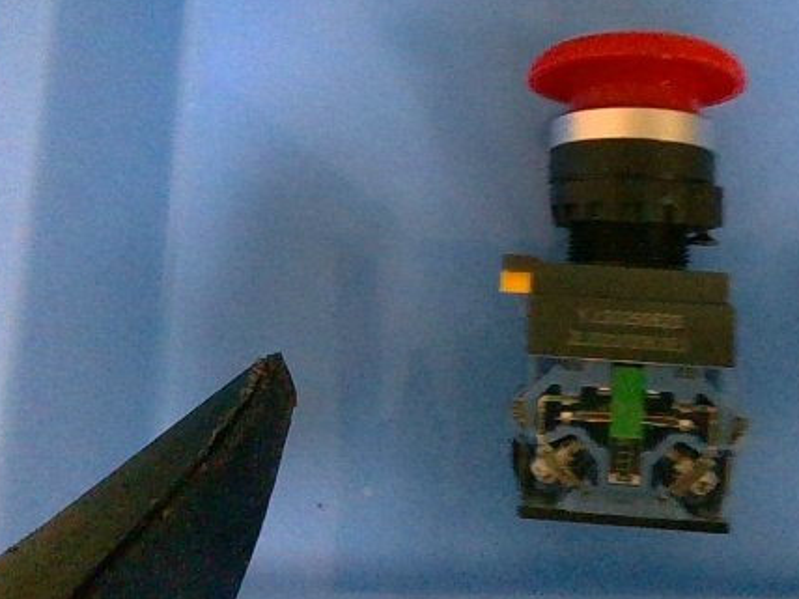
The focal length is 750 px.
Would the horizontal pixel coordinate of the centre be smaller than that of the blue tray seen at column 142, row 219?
no
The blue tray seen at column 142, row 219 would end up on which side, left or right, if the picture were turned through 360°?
left
